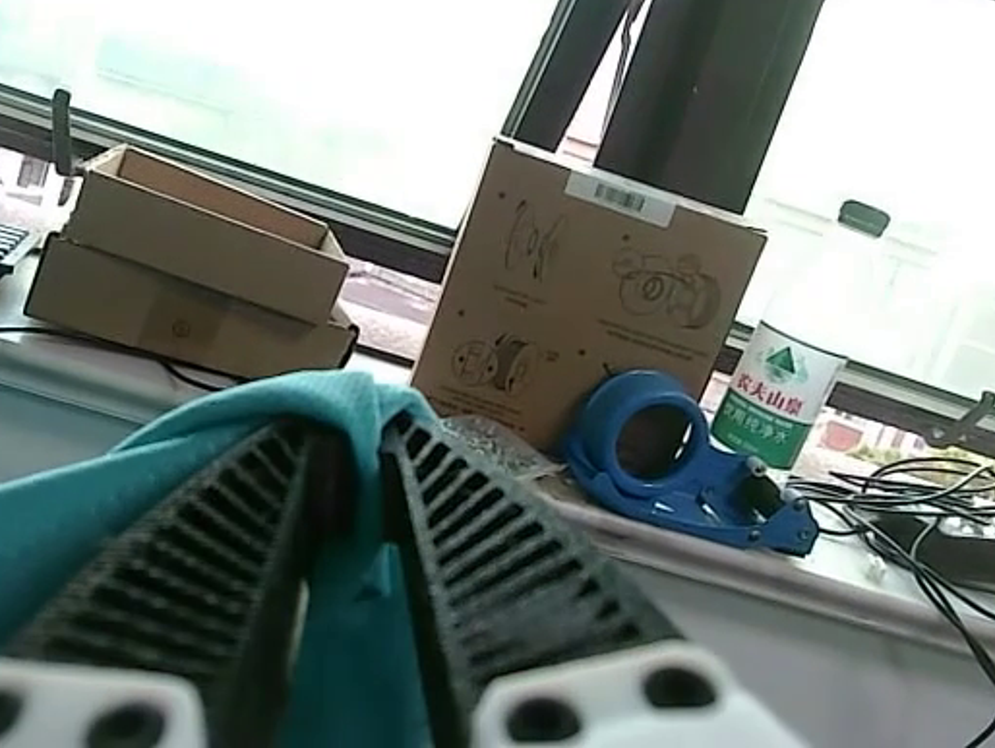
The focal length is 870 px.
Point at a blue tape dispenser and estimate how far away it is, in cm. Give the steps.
Location: (703, 491)
Endpoints: (590, 398), (750, 547)
Size in pixels = √((750 - 590)² + (547 - 398)²) = 219 px
Real size ≈ 14.9 cm
Distance from the camera = focal length · real size / size in pixels = 870 · 14.9 / 219 = 59.2 cm
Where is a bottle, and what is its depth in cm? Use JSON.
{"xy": [815, 320], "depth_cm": 73.4}
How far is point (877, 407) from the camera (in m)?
1.03
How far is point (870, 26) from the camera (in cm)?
100.1
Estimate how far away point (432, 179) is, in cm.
105.5
